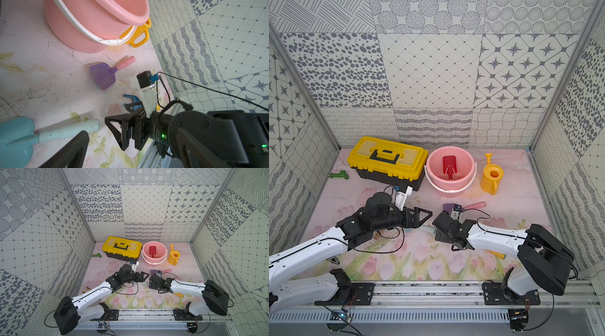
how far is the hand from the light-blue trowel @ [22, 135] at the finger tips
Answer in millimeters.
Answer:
196 mm
